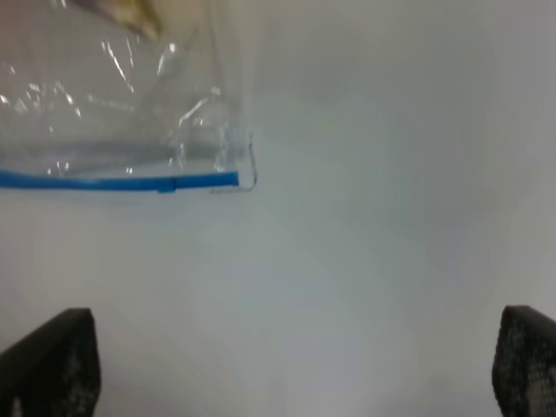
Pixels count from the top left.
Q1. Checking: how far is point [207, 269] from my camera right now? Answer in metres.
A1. 0.380

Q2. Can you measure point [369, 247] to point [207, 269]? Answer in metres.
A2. 0.116

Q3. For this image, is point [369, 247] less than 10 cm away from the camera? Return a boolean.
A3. false

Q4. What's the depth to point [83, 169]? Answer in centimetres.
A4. 40.1

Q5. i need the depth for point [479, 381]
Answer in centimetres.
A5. 33.8

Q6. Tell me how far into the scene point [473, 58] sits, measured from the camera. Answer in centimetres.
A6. 34.2

